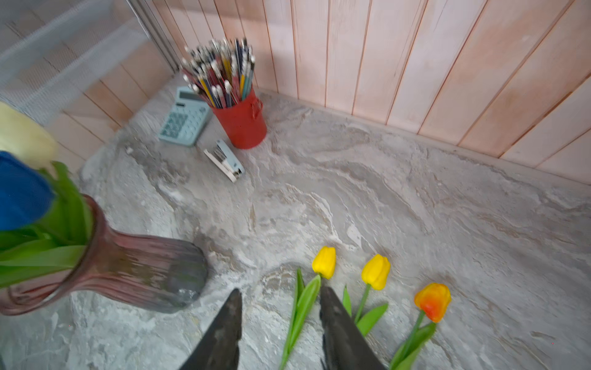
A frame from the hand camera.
If a pointer landed on the orange-tinged flower @ (x=434, y=298) when it was meant for the ribbed dark translucent vase, which direction would correct it, left or right? Left
Suppose the yellow flower @ (x=325, y=261) is to be moved into the ribbed dark translucent vase's column of the photo. Is the needed shift toward the left? Yes
Suppose the orange-tinged flower @ (x=434, y=298) is dragged straight away from the yellow flower @ (x=325, y=261). Which way does it move in the camera's view, right or left? Right
